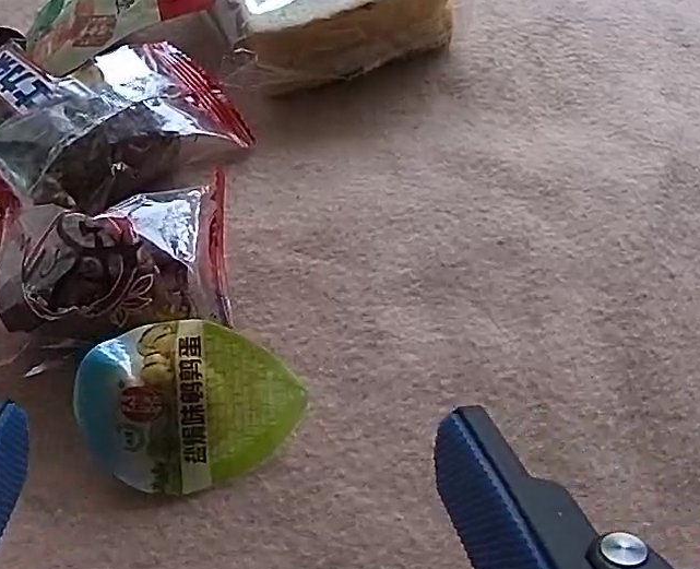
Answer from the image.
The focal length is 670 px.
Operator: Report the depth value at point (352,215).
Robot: The depth is 19.4cm.
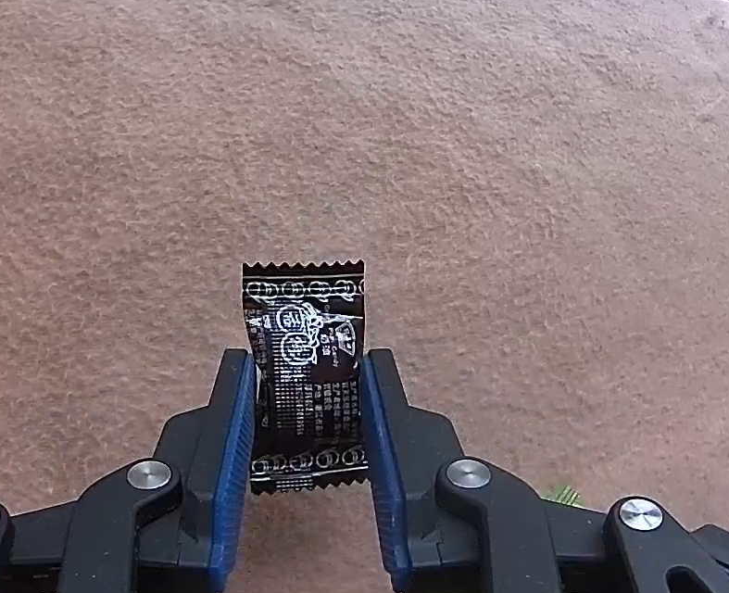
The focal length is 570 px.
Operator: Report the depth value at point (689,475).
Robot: The depth is 17.5cm.
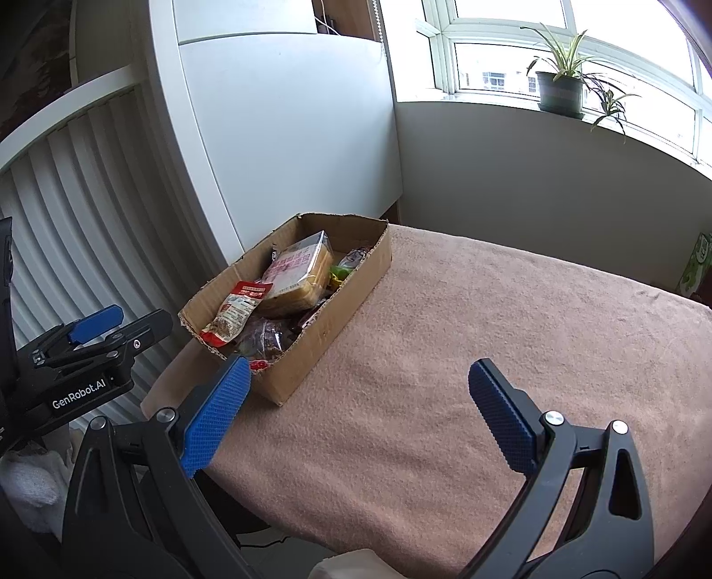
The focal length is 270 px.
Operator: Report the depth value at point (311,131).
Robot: The depth is 46.8cm.
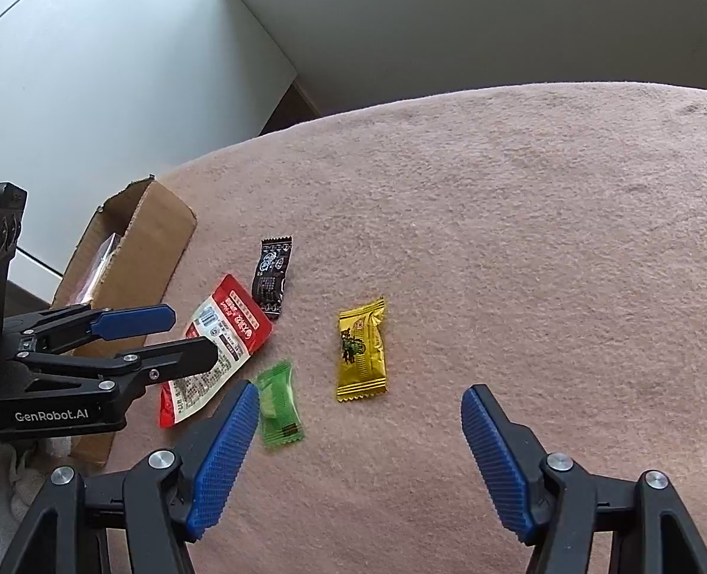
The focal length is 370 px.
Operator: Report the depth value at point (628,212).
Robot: The depth is 14.0cm.
